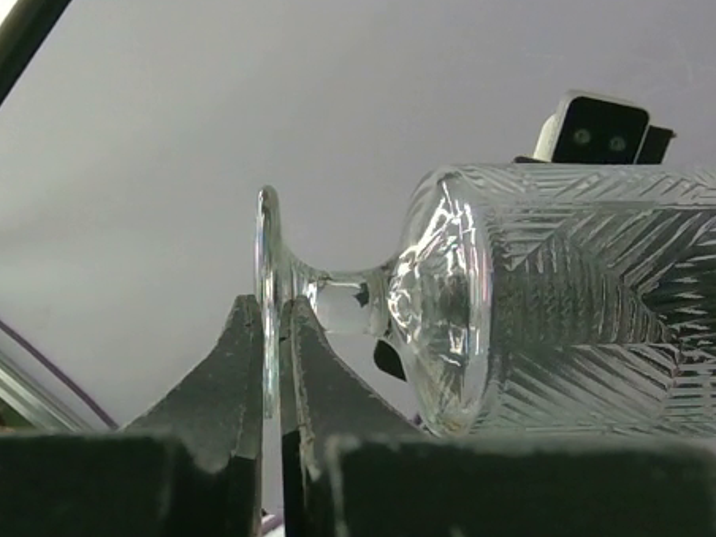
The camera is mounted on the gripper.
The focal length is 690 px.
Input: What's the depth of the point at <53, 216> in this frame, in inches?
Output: Somewhere near 30.8 in.
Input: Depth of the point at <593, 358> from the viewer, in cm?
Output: Close to 13.7 cm.
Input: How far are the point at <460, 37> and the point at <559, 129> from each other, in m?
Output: ~0.405 m
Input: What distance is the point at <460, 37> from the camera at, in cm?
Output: About 74.0 cm from the camera.
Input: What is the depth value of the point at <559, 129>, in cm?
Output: Roughly 37.5 cm from the viewpoint.
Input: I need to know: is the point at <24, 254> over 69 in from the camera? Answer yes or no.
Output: No
